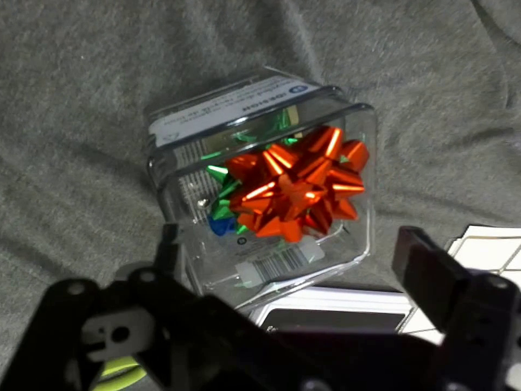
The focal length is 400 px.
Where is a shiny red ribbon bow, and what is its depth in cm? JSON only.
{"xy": [299, 181], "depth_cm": 17.2}
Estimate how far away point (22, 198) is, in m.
0.25
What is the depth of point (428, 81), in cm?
29.9
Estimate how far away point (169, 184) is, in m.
0.18
